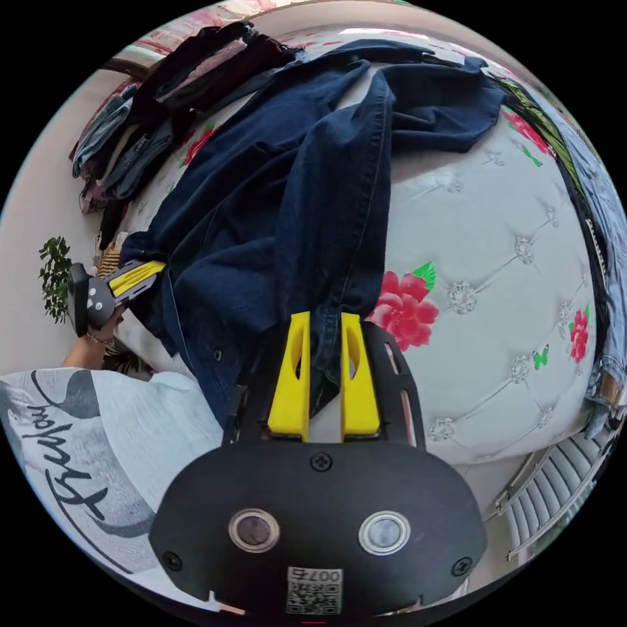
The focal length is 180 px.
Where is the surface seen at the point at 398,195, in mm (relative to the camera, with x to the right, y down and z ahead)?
(80, -119, 142)

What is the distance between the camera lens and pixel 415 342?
0.145 metres

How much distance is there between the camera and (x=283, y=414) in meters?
0.063

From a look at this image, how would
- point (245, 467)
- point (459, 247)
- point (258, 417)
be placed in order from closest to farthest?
1. point (245, 467)
2. point (258, 417)
3. point (459, 247)

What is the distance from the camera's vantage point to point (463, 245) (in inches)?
4.96

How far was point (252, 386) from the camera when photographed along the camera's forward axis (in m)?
0.072

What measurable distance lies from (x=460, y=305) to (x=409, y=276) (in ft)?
0.176

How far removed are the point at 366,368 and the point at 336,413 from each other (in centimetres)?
11.2

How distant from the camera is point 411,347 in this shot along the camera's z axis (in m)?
0.146

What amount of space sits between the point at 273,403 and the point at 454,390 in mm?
162

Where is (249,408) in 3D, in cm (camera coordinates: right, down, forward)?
(-2.6, 3.5, 6.4)

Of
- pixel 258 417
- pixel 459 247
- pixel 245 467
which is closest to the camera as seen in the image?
pixel 245 467

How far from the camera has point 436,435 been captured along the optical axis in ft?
0.445

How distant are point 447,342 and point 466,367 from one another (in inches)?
1.25

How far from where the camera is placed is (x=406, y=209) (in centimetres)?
14.1

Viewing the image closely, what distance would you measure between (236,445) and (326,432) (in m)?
0.149

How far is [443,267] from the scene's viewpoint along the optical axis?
13.4 centimetres

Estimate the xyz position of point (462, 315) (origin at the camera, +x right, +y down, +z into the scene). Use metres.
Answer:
(0.129, -0.004, 0.130)

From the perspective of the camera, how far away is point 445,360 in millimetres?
136

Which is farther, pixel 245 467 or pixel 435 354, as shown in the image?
pixel 435 354

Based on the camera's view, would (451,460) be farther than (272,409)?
Yes

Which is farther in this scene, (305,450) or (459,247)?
(459,247)

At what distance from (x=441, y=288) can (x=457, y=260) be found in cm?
3.1
